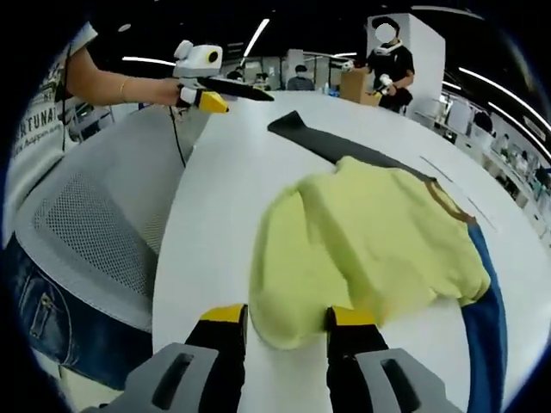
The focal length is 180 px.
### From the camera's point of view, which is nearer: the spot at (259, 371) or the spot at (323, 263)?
The spot at (259, 371) is nearer.

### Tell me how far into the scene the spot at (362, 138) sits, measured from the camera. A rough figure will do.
41 cm.

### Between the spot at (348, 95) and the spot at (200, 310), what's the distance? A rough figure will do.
About 139 cm, straight-line.

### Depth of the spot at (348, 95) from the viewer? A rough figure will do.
About 99 cm.

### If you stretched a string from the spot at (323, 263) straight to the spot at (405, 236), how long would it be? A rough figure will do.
About 11 cm, straight-line.

